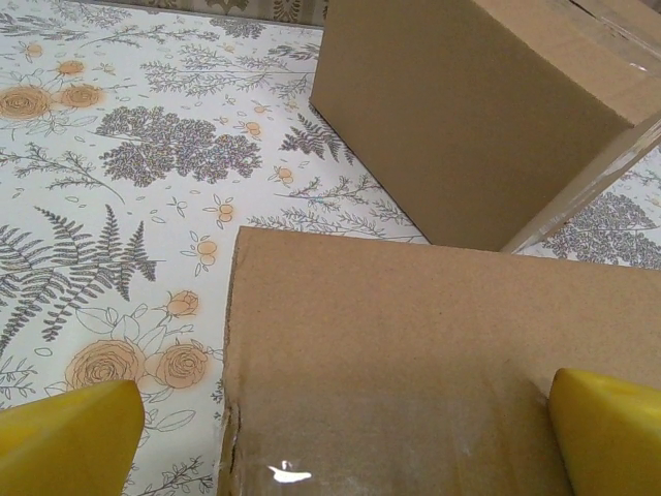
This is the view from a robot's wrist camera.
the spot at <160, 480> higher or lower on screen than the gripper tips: lower
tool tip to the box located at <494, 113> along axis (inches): 6.9
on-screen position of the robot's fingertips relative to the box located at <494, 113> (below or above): below
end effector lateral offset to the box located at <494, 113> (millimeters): right: 91
